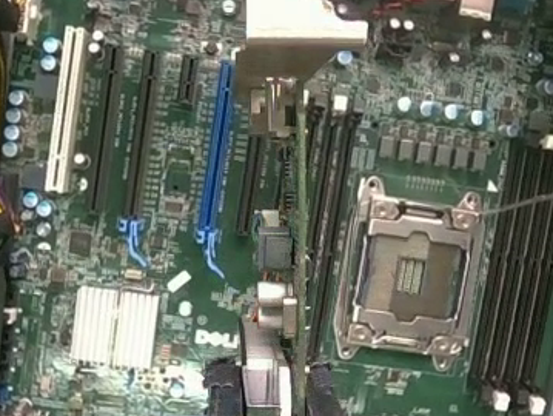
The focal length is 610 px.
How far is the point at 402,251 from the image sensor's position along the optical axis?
34.0cm

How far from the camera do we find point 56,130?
0.305 metres

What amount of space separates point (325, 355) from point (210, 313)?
6.9 cm

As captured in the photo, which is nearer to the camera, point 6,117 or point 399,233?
point 6,117

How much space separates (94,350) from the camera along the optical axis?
1.059 ft

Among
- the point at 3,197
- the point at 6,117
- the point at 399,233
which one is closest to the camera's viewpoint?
the point at 3,197

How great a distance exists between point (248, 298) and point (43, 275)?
112 mm

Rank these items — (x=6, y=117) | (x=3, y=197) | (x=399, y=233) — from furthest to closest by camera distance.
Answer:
1. (x=399, y=233)
2. (x=6, y=117)
3. (x=3, y=197)

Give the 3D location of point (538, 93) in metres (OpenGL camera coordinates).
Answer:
(0.144, 0.064, -0.345)

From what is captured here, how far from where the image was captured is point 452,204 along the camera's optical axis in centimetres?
34.4

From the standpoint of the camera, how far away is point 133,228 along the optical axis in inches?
12.37

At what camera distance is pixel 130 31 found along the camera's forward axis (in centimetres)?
31.7

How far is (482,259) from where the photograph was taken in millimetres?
349

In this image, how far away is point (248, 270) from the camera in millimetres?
334

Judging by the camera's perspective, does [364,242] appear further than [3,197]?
Yes

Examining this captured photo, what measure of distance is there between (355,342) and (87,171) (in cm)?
17.4

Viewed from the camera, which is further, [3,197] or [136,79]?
[136,79]

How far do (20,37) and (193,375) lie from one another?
0.204 metres

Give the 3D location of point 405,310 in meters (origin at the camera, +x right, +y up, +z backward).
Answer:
(0.071, -0.057, -0.343)

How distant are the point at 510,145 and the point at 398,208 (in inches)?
2.84

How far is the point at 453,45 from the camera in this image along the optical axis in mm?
337

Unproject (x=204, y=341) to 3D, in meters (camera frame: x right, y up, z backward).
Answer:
(-0.040, -0.074, -0.334)

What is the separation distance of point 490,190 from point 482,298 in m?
0.061
